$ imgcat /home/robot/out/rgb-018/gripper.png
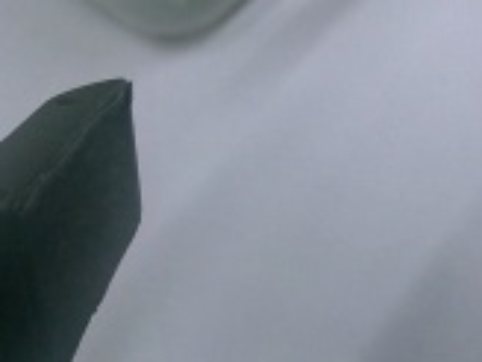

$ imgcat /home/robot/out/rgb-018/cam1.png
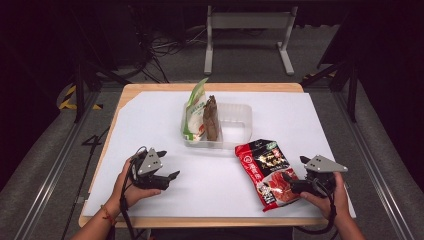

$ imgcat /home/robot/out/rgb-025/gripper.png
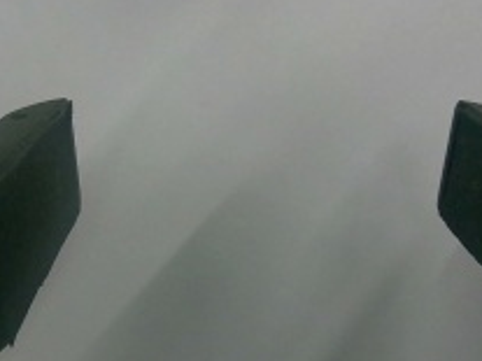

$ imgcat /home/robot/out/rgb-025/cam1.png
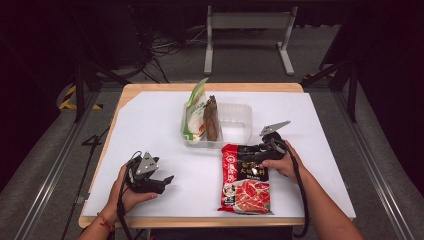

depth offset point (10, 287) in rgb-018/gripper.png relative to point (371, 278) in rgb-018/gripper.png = -7.7 cm
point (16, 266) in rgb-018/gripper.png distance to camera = 7.5 cm
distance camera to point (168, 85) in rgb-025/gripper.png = 14.8 cm
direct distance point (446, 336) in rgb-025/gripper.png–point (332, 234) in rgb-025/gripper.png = 3.3 cm
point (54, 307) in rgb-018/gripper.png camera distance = 8.0 cm
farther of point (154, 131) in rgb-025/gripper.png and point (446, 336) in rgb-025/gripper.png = point (154, 131) in rgb-025/gripper.png
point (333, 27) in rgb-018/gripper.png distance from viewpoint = 19.6 cm
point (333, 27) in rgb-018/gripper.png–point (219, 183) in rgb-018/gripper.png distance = 6.2 cm
